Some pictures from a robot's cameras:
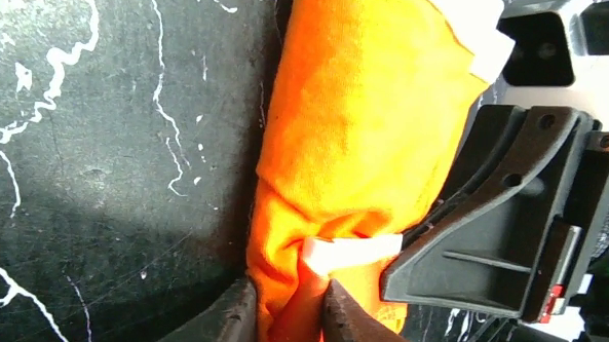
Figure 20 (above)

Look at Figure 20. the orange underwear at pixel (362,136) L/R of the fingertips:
right
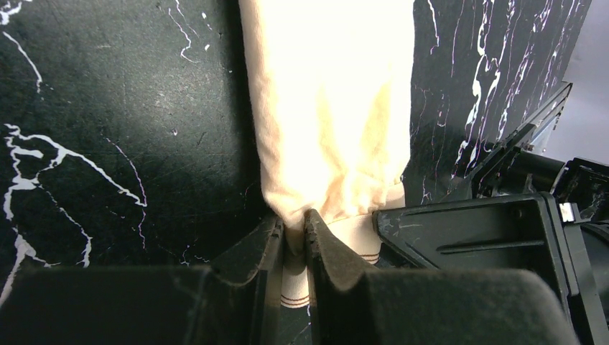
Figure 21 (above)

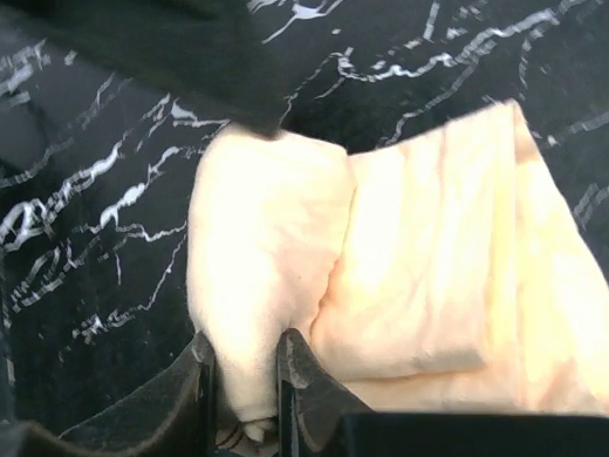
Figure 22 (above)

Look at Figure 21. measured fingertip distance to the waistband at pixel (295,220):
0.015 metres
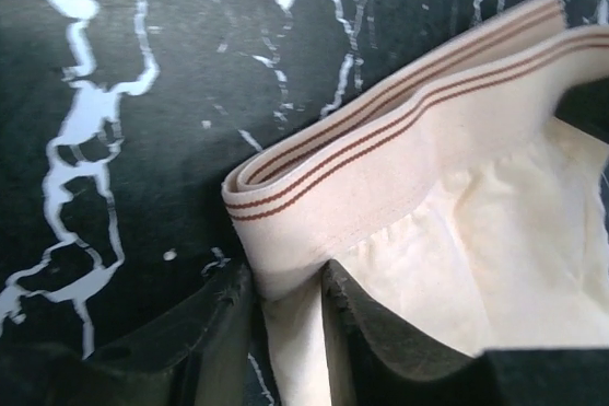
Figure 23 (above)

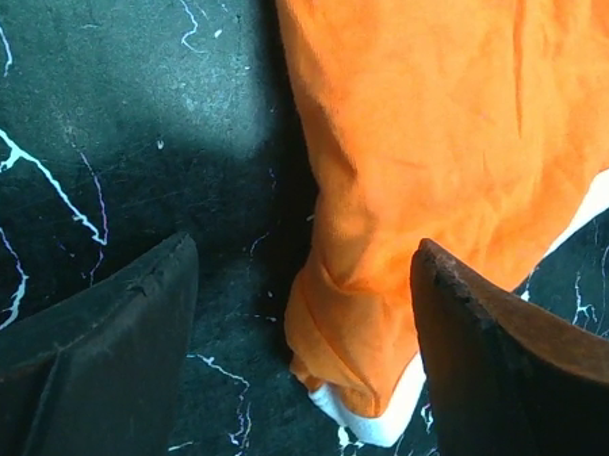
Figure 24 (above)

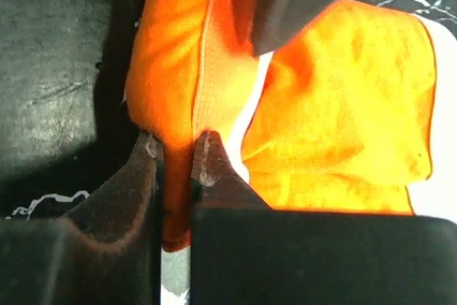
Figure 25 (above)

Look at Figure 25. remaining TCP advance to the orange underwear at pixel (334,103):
0.019 metres
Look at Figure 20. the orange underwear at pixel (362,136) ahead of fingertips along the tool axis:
0.024 metres
